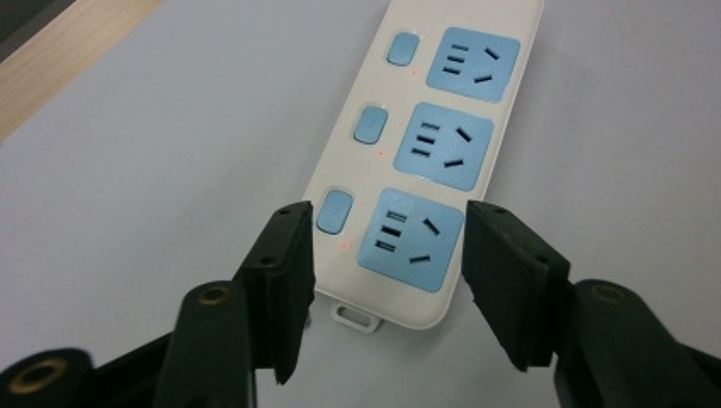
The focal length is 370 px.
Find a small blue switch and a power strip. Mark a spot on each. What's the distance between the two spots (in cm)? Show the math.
Small blue switch: pixel (339, 199), depth ≈ 15.4 cm
Power strip: pixel (407, 164), depth ≈ 15.4 cm
Offset across the image ≈ 3.2 cm
Depth offset = 15.4 - 15.4 = 0.0 cm
Straight-line distance = sqrt(offset across the image^2 + depth offset^2) = sqrt(3.2^2 + 0.0^2) = 3.2 cm
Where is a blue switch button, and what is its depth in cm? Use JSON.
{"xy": [403, 46], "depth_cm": 17.2}
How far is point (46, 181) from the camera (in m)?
0.220
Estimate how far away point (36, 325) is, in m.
0.191
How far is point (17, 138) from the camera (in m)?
0.235
